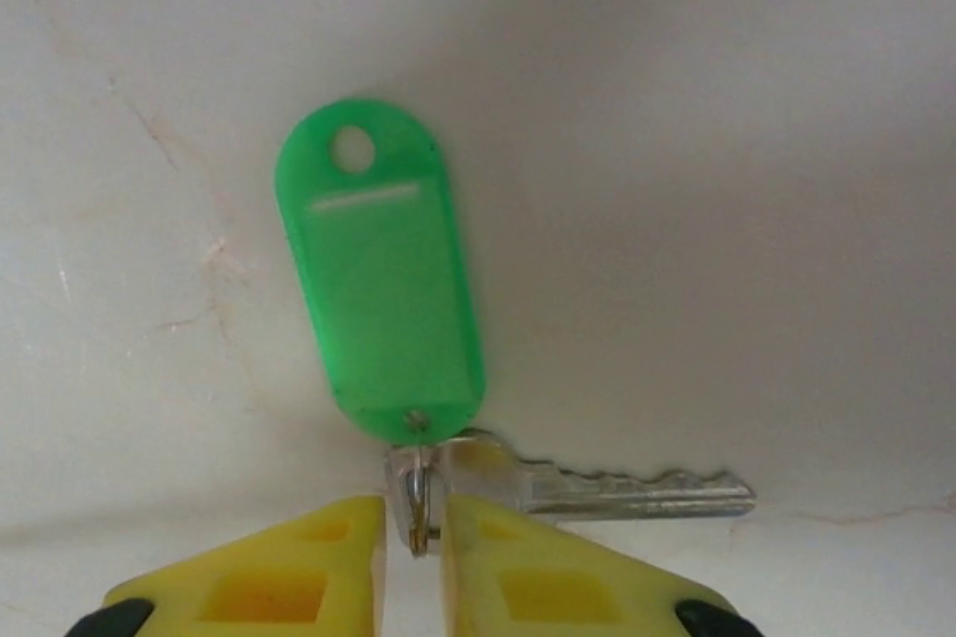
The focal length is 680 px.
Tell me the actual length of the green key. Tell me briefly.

Estimated 1.9 inches.

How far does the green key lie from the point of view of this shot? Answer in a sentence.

It's about 3.4 inches away.

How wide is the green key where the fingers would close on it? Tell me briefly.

Around 0.9 inches across.

